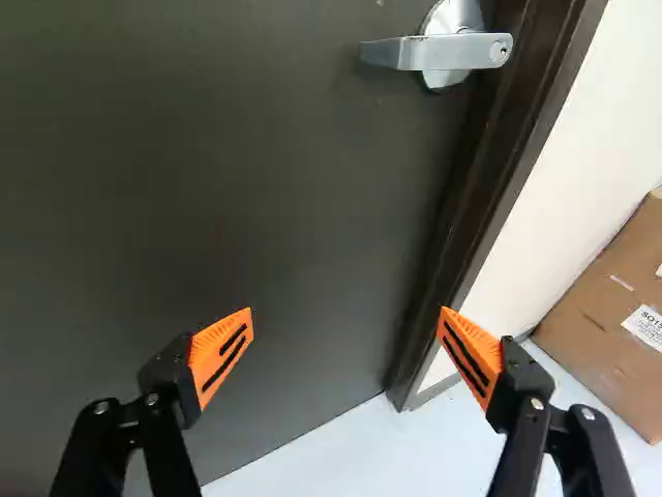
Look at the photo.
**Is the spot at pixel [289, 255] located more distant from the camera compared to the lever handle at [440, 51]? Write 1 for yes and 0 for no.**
1

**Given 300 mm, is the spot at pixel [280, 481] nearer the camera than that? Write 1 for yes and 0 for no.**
0

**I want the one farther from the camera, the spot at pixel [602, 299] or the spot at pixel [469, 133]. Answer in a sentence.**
Given the spot at pixel [602, 299] and the spot at pixel [469, 133], the farther one from the lens is the spot at pixel [602, 299].

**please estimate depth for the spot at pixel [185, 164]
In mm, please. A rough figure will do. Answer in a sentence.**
From the lens, the spot at pixel [185, 164] is about 228 mm away.

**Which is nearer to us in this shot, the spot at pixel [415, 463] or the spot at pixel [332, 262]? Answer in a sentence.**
When the spot at pixel [415, 463] and the spot at pixel [332, 262] are compared by distance to the camera, the closer is the spot at pixel [332, 262].

